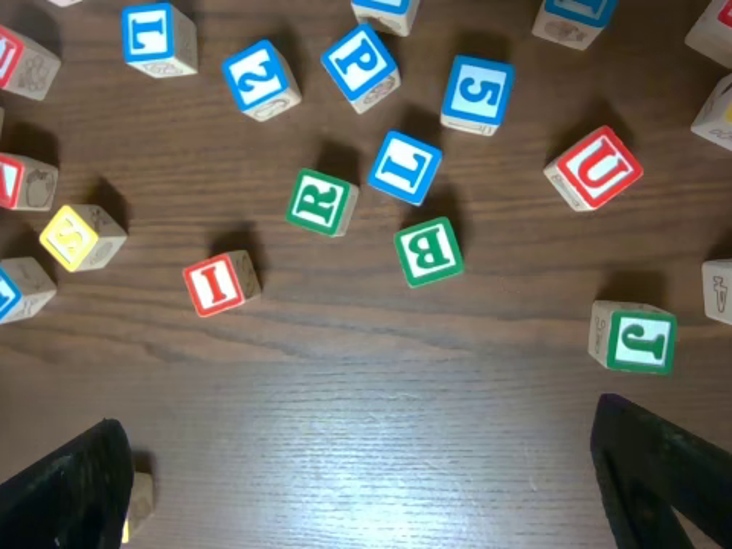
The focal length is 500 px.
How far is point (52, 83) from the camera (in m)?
0.317
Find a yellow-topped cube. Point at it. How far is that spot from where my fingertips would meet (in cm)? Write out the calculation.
Where the fingertips would meet: at (344, 453), depth ≈ 9.5 cm
Yellow-topped cube: at (84, 237), depth ≈ 29.1 cm
Forward = object depth - fingertip depth = 29.1 - 9.5 = 19.6 cm
Right of the fingertips ≈ -15.4 cm
Down from the fingertips ≈ -5.5 cm
Distance = √(forward² + right² + down²) = √(19.6² + (-15.4)² + (-5.5)²) = 25.5 cm
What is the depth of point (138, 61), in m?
0.274
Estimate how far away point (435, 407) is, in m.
0.293
